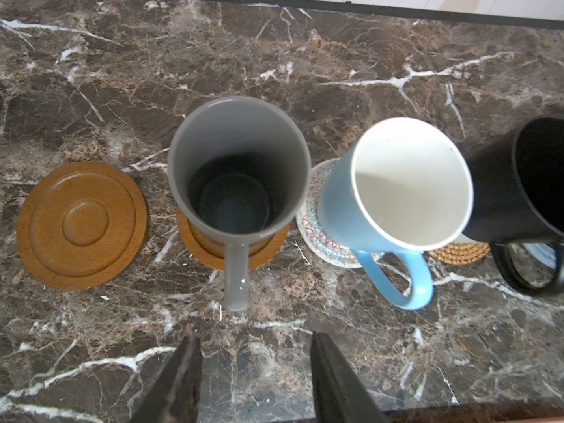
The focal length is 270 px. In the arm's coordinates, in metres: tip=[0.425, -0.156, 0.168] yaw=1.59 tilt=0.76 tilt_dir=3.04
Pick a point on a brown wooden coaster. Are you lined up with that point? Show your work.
Brown wooden coaster: pixel (83, 214)
Where the gripper would land if lowered vertically: (233, 312)
Offset right in the picture ~ -0.139 m
Offset up in the picture ~ 0.083 m
Picture right, in the arm's axes = (cos(yaw), sin(yaw)) = (cos(1.59), sin(1.59)) = (-0.019, 1.000)
Picture up, in the arm's axes = (-sin(yaw), cos(yaw)) = (-1.000, -0.019)
Move = offset right * picture right + offset up * picture up = -0.139 * (-0.019, 1.000) + 0.083 * (-1.000, -0.019) = (-0.080, -0.141) m
New position = tip + move = (0.425, -0.156) + (-0.080, -0.141) = (0.345, -0.297) m
Distance to move = sqrt((-0.080)**2 + (-0.141)**2) = 0.162 m
Lined up (within 0.02 m)? 0.162 >= 0.02, so no
